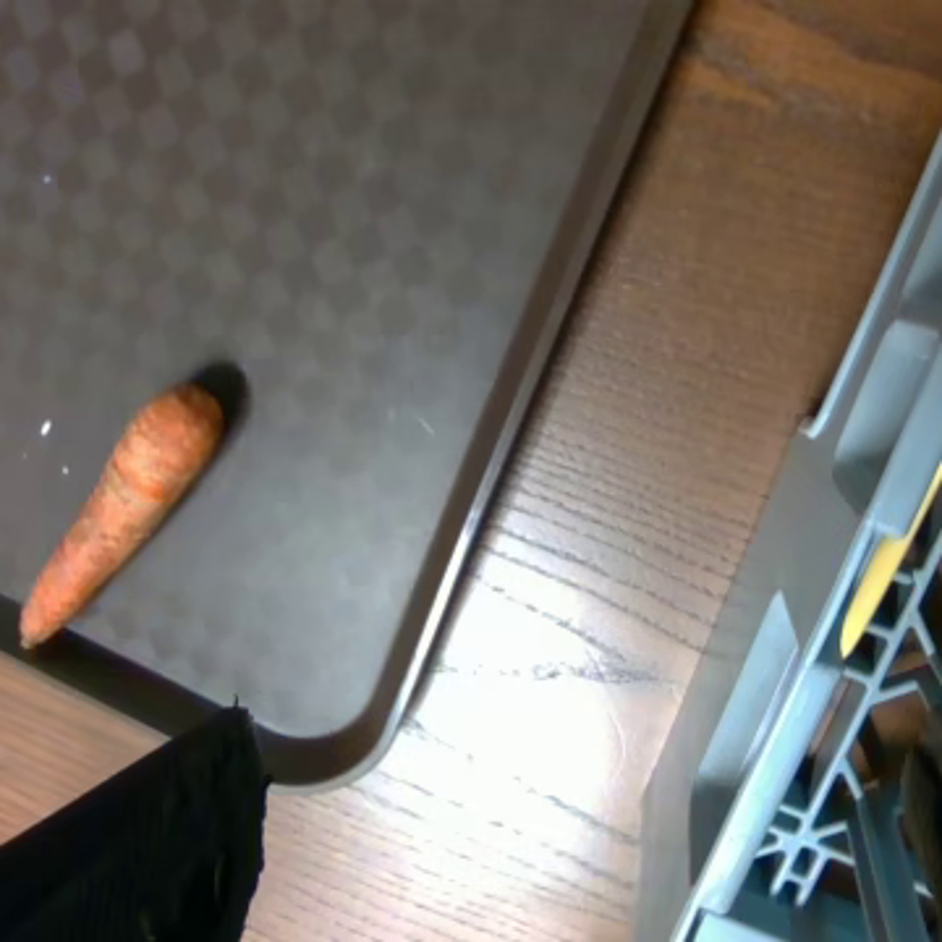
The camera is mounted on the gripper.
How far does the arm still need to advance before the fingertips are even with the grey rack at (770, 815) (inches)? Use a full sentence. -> The axial distance from the jaws to the grey rack at (770, 815) is 2.5 in.
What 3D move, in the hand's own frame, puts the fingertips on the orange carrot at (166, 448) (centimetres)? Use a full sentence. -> In gripper coordinates, the offset from the fingertips to the orange carrot at (166, 448) is 13.2 cm to the left, 3.6 cm down and 17.7 cm forward.
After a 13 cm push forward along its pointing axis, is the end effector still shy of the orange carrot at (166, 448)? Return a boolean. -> True
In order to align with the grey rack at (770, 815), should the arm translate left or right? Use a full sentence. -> Aligning the TCP with the grey rack at (770, 815) requires a shift to the right.
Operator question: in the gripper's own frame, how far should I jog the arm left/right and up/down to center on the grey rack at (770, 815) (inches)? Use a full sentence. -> To line the gripper up with the grey rack at (770, 815) in its own frame, it should move 1.7 in to the right and 2.8 in down.
